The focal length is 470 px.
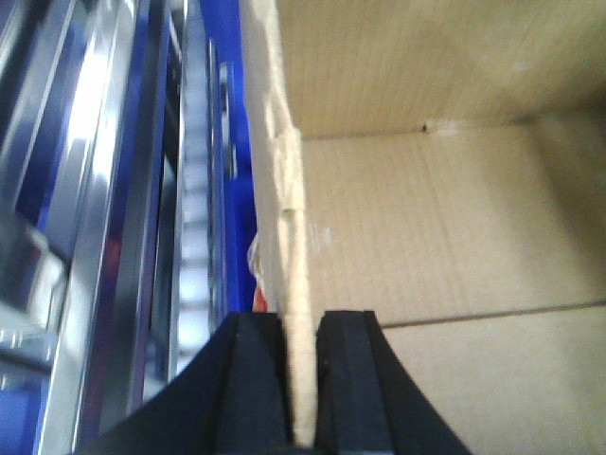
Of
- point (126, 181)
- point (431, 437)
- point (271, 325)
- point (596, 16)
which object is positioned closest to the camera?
point (431, 437)

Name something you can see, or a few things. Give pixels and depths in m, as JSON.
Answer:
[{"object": "open carton", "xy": [426, 218], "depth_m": 0.334}]

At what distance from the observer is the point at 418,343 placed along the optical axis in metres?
0.29

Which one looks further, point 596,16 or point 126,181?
point 126,181

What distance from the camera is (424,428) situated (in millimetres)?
71

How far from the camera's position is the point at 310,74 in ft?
0.98

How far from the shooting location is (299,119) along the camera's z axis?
13.28 inches

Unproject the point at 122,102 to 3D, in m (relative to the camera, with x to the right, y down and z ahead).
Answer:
(-0.167, -0.102, 0.460)

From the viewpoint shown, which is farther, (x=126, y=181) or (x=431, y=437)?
(x=126, y=181)

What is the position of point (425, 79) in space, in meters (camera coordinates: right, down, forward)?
(0.090, -0.086, 0.318)

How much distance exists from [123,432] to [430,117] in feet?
1.09

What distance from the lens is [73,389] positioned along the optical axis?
311 mm

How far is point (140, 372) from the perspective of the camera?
1.166ft

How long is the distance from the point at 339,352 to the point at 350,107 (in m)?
0.26

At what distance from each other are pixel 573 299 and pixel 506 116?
145 millimetres

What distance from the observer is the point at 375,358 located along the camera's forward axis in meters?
0.09

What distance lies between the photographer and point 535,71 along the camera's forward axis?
0.33 m

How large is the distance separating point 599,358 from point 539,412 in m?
0.06
